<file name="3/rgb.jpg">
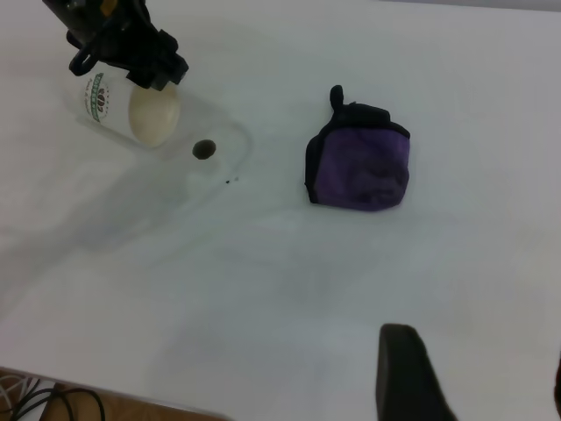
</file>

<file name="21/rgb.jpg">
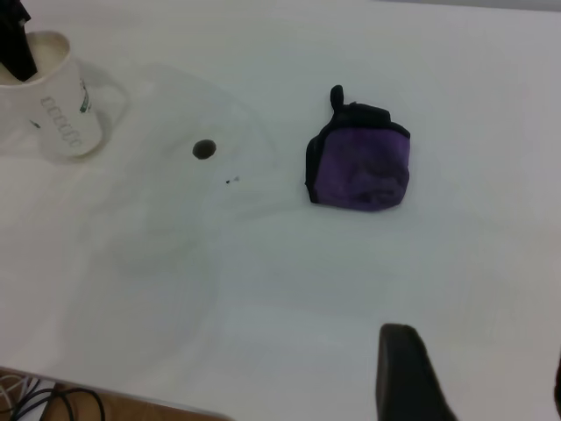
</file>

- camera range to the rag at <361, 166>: 22.3 in
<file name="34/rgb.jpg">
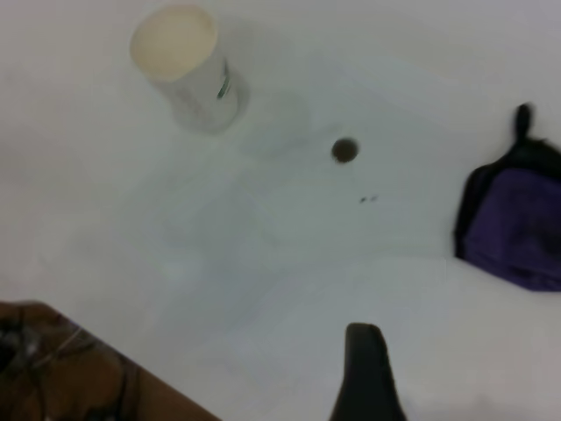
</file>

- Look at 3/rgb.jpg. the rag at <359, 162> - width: 4.4 in
